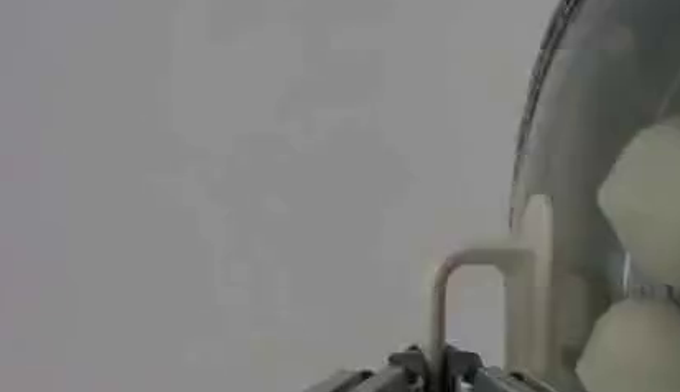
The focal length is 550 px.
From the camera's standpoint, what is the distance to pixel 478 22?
505 millimetres

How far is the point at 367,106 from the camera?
19.89 inches

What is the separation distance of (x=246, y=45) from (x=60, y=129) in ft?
0.612

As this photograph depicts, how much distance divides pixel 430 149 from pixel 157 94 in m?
0.252

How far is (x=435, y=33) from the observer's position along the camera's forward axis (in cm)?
50.6

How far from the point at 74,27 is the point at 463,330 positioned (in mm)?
452

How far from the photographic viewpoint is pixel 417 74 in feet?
1.653

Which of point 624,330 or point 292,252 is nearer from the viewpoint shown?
point 624,330

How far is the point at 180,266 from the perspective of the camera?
19.96 inches

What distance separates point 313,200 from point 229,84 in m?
0.129

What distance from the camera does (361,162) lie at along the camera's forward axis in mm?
503

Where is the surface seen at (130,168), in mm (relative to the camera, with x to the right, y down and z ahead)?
(-186, -23, 519)

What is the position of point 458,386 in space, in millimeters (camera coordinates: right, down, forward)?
(39, 63, 172)

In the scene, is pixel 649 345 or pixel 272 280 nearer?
pixel 649 345

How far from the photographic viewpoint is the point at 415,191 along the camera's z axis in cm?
49.7

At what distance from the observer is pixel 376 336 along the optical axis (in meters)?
0.491

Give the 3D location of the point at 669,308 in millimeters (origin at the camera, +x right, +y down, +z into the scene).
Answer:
(160, 55, 243)

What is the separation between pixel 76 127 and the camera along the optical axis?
532 millimetres

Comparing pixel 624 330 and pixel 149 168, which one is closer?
pixel 624 330

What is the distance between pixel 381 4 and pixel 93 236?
1.112 ft

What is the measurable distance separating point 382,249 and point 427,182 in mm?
74
